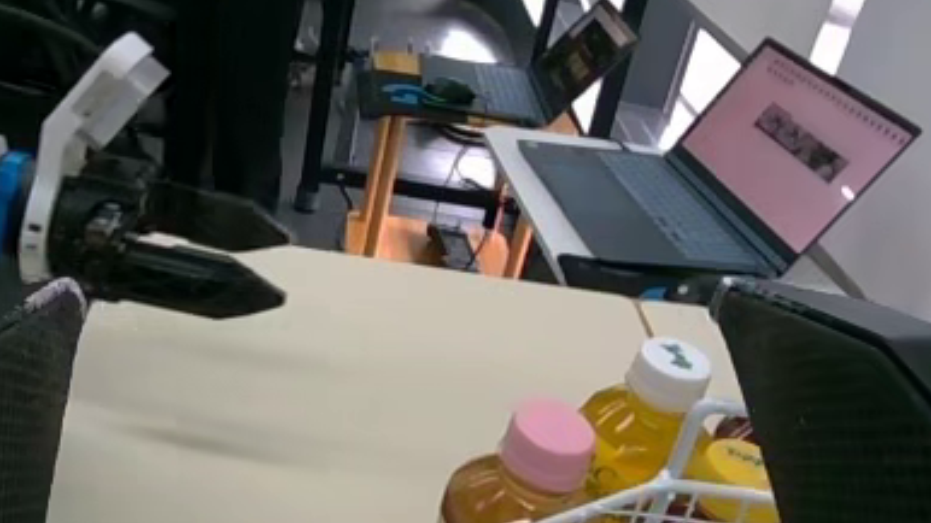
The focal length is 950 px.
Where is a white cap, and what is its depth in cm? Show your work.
Pixel: (671, 372)
Edges: (654, 408), (686, 343)
Apparent size = √((686 - 654)² + (408 - 343)²) = 72 px
Physical size ≈ 2.9 cm
Depth = focal length · physical size / apparent size = 950 · 2.9 / 72 = 38.3 cm
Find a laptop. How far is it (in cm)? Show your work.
Pixel: (789, 143)
Edges: (581, 238), (888, 110)
Apparent size = √((888 - 581)² + (238 - 110)²) = 333 px
Physical size ≈ 38.8 cm
Depth = focal length · physical size / apparent size = 950 · 38.8 / 333 = 110.7 cm
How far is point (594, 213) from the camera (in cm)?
115.1
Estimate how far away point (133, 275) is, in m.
0.399
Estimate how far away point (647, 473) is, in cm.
37.0
